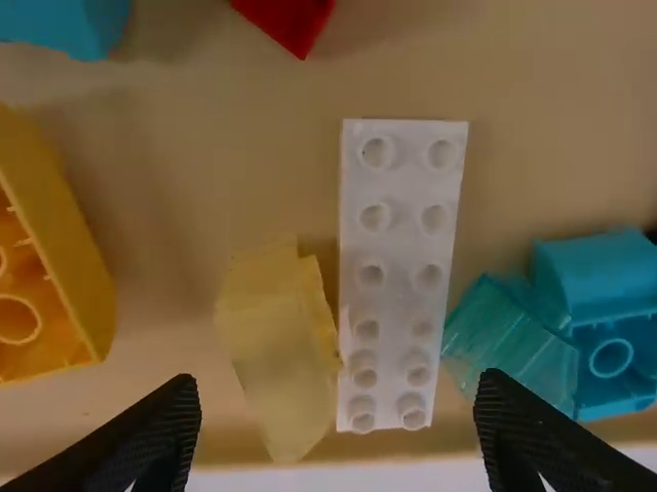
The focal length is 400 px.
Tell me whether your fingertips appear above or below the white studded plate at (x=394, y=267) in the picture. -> Below.
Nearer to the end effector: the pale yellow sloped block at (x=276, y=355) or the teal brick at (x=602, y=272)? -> The pale yellow sloped block.
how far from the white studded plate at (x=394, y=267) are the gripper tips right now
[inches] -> 1.5 inches.
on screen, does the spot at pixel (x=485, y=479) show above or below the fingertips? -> Below.
